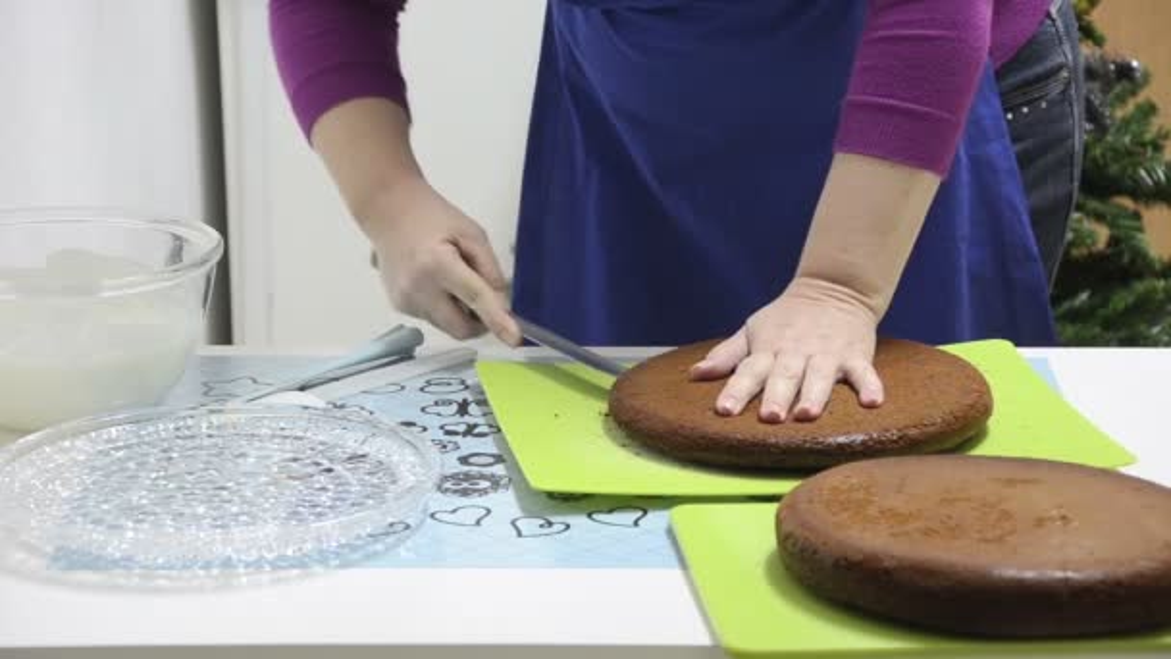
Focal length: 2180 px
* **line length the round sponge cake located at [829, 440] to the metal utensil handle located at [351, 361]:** 0.4 m
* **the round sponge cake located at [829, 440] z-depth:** 1.3 m
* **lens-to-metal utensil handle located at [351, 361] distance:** 1.5 m
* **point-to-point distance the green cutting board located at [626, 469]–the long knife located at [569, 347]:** 0.2 m
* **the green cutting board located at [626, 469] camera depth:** 1.3 m
